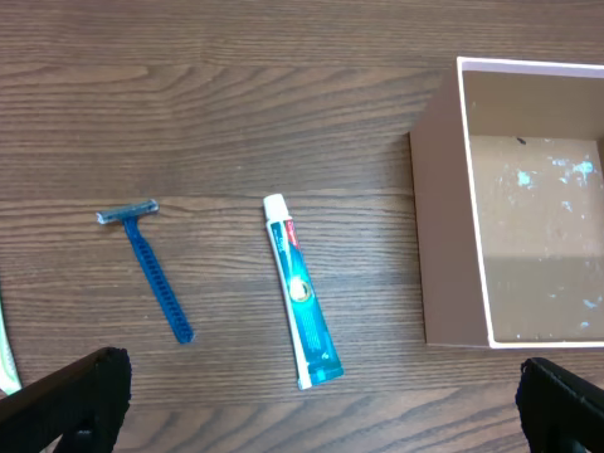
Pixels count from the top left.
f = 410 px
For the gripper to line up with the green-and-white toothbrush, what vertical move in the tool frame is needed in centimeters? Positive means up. -14.0
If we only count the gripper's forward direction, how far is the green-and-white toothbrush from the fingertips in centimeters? 13.1
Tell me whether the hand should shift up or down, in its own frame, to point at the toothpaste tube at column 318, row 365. down
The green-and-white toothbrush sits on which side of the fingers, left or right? left
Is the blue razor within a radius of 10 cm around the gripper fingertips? nope
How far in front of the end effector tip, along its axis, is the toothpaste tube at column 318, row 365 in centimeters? 15.1
